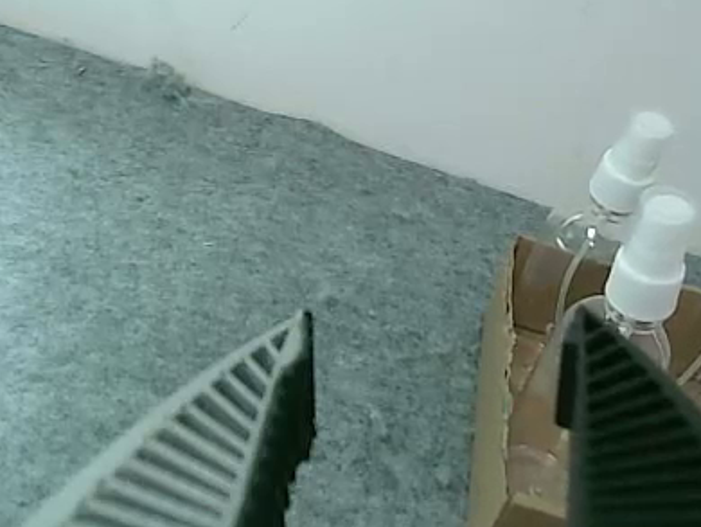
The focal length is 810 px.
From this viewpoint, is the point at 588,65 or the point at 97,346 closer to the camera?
the point at 97,346

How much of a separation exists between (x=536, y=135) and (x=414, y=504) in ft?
0.966

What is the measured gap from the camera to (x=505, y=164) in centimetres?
56.7

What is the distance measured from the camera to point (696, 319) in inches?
16.50

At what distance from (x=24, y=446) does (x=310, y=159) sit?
0.245m

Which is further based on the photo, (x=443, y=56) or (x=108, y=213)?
(x=443, y=56)

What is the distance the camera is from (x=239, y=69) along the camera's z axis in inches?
22.86

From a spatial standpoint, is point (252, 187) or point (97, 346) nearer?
point (97, 346)

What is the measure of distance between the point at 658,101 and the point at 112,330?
1.175ft

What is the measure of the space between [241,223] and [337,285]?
64 mm

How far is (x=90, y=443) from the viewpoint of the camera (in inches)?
13.00

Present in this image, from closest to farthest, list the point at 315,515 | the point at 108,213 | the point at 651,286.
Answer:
the point at 651,286 < the point at 315,515 < the point at 108,213

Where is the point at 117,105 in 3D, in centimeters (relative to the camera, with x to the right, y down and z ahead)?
(-14.1, -9.7, 49.8)

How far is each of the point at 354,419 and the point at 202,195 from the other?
163 millimetres

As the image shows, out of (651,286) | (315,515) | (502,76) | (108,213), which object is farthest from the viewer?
(502,76)

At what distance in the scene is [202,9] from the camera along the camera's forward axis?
1.841 ft

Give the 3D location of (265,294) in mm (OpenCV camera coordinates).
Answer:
(-43, 15, 412)

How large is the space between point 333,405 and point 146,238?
0.133 metres

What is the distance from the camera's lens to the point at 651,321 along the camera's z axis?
283 millimetres

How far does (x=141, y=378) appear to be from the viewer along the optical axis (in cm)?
35.5

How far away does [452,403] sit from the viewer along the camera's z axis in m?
0.385

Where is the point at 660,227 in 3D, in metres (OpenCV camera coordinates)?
(0.102, -0.012, 0.263)

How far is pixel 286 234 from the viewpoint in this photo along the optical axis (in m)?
0.447
